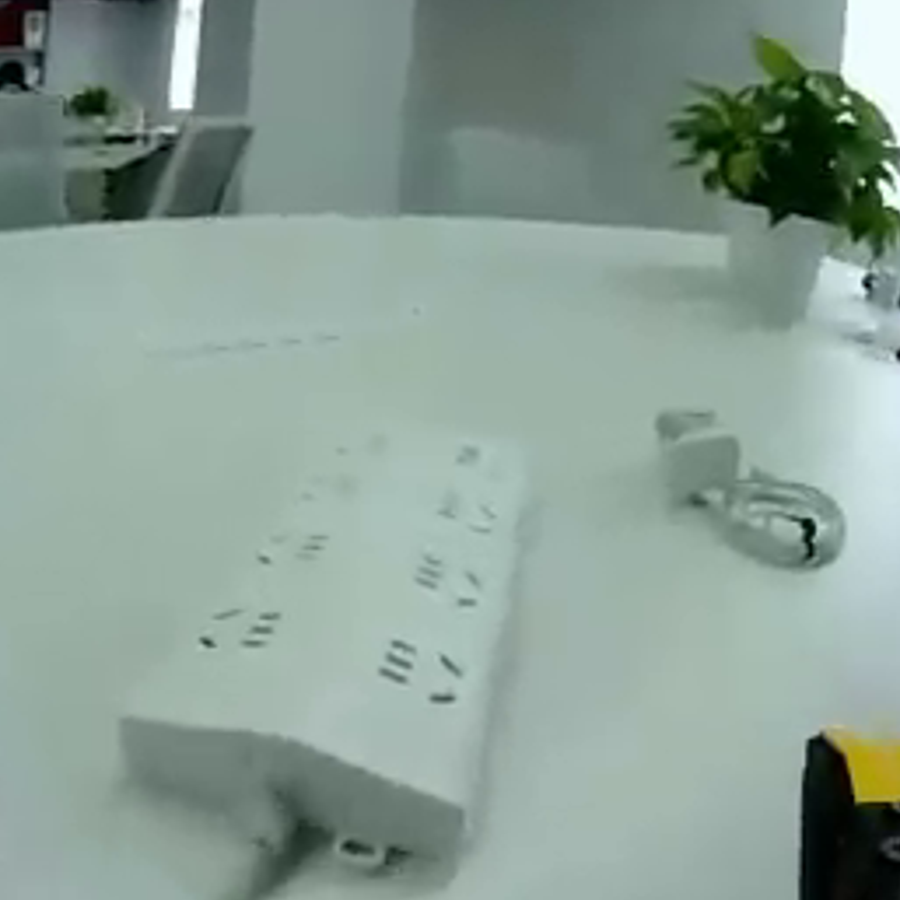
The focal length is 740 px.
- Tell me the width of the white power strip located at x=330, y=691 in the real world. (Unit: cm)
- Approximately 9.9 centimetres.
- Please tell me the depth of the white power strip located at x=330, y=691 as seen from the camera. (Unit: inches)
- Approximately 8.1 inches.
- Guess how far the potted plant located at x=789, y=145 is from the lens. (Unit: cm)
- Approximately 83.0 centimetres.
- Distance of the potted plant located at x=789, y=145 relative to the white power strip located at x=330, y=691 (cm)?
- Approximately 94.6 centimetres.
